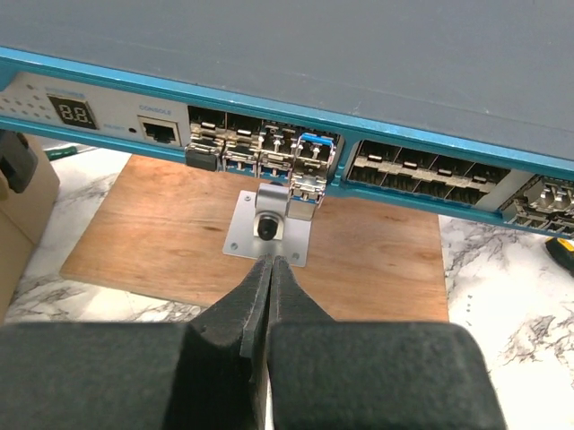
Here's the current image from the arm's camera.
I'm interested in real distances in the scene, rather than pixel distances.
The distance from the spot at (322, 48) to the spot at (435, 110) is 52 mm.
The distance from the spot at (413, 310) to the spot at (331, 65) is 332 mm.
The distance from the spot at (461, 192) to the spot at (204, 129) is 112 mm.
